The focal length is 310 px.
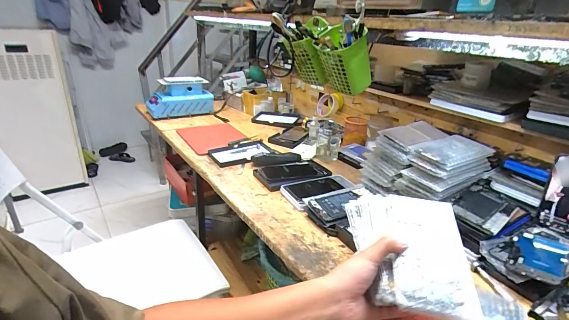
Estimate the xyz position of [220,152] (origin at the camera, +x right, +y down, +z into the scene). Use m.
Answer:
(-0.190, -0.022, 0.923)

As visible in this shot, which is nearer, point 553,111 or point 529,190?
point 553,111

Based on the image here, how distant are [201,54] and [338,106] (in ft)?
2.19

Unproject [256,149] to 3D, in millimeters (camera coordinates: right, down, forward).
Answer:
(-88, -34, 966)

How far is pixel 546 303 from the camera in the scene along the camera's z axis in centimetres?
47.1

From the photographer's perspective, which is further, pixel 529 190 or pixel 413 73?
pixel 413 73

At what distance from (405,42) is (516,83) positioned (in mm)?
321

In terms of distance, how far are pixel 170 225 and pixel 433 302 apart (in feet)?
2.86

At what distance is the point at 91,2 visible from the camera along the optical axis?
1683 millimetres

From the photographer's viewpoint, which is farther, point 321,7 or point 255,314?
point 321,7

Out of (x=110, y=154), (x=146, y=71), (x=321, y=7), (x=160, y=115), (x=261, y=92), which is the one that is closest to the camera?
(x=321, y=7)

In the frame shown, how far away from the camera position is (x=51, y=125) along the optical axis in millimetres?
1574

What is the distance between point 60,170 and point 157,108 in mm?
935

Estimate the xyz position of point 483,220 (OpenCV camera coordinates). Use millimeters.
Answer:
(362, 111, 565)

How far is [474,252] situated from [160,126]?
0.97m

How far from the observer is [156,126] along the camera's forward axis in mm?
1079

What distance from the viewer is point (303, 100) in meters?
1.35

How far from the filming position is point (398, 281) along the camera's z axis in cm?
37.5

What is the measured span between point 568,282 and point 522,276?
0.381ft

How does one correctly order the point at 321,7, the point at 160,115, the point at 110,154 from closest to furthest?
the point at 321,7, the point at 160,115, the point at 110,154

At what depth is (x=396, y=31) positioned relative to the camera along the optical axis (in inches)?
21.78

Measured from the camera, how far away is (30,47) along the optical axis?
1367 mm

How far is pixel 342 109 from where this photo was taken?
1.12m
